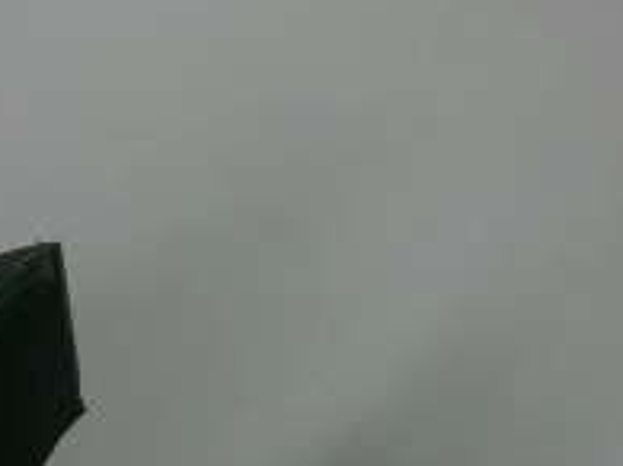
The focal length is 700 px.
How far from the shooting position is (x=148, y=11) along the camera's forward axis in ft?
0.831

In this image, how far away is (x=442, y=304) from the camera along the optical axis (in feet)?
0.598

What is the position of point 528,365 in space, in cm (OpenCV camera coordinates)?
(5.5, 3.3, 17.2)

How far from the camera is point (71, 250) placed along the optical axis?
191mm

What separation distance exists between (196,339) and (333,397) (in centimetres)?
3.7

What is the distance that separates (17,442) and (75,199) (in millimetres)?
131

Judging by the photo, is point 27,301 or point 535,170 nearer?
point 27,301

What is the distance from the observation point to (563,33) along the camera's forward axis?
250mm

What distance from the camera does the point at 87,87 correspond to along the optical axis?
0.229 meters

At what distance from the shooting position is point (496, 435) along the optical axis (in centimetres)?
16.1

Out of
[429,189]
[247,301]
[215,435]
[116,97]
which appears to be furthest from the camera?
[116,97]

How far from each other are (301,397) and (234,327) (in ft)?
0.083

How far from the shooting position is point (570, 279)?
187 millimetres

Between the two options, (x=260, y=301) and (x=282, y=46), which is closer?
(x=260, y=301)

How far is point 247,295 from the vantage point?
0.601 feet

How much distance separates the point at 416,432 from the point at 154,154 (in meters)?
0.112

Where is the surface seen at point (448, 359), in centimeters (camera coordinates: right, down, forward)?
(3.4, 3.2, 17.3)

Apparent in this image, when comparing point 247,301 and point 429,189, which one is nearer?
point 247,301

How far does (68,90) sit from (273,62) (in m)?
0.067

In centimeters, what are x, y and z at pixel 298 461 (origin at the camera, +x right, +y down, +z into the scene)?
(-0.3, 5.1, 15.8)

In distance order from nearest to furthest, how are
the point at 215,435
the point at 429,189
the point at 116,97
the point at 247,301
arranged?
the point at 215,435 < the point at 247,301 < the point at 429,189 < the point at 116,97

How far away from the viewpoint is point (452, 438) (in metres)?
0.161
